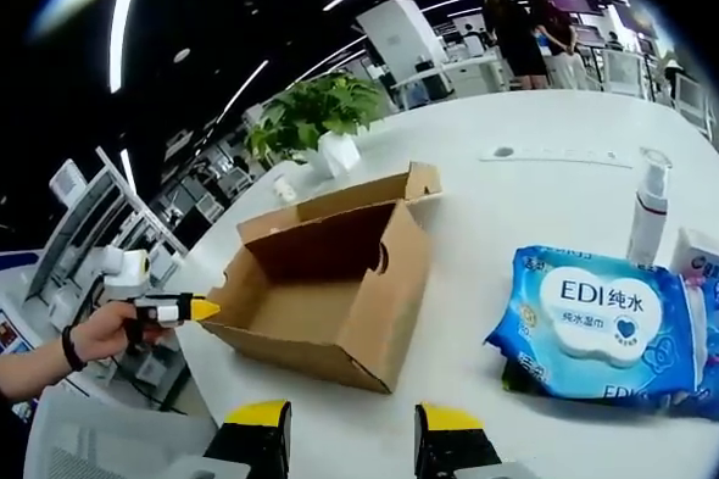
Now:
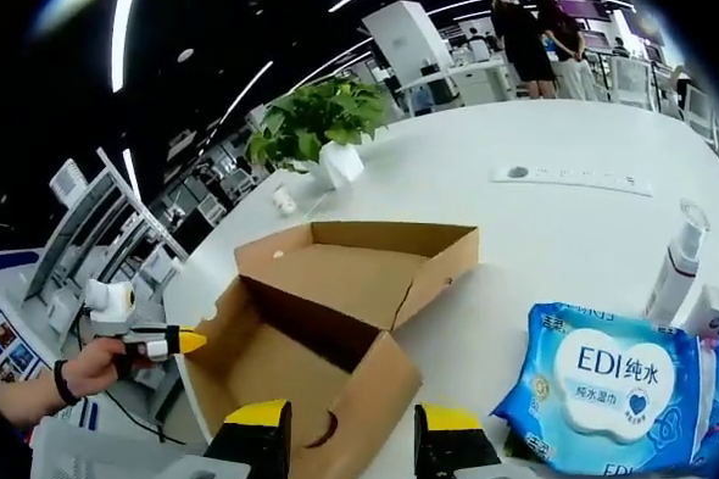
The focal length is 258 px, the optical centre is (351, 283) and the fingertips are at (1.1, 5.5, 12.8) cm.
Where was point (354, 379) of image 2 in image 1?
[356, 314]
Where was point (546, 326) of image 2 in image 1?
[529, 267]
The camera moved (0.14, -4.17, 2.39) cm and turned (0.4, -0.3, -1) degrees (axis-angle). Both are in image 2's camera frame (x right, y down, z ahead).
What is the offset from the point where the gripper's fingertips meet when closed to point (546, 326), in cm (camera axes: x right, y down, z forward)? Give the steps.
Same point in image 1: (529, 267)
Lens distortion: too large to triangulate
Estimated depth ~ 15.2 cm
Right of the camera ~ 14.7 cm
Down from the camera ~ 3.2 cm
From the fingertips = (right, down, depth) - fingertips = (14.7, 3.2, 15.2) - (1.1, 5.5, 12.8) = (13.6, -2.3, 2.4) cm
Is that point where the fingertips would close? no
